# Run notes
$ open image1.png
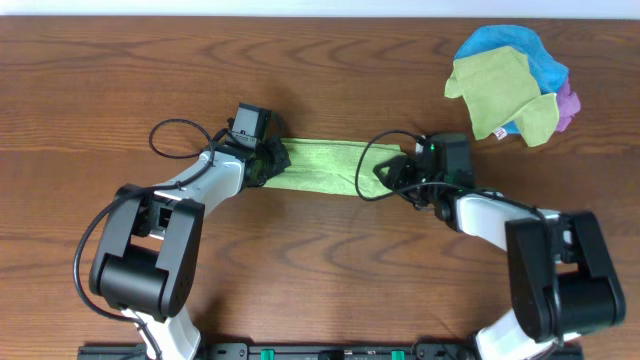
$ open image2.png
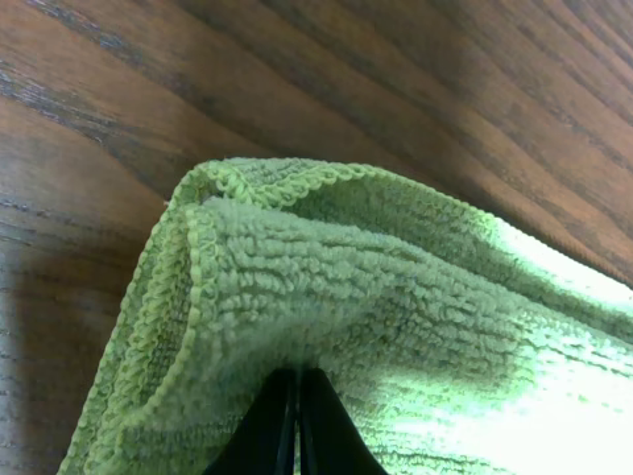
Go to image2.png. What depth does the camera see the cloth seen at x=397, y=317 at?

92 mm

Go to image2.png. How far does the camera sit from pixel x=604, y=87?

134 mm

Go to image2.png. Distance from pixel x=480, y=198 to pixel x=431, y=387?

52 mm

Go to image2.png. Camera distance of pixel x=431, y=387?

106 mm

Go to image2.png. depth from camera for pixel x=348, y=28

93 mm

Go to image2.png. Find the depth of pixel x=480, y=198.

120 mm

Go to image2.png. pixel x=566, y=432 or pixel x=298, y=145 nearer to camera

Pixel x=298, y=145

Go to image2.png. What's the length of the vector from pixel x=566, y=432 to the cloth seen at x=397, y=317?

93 mm

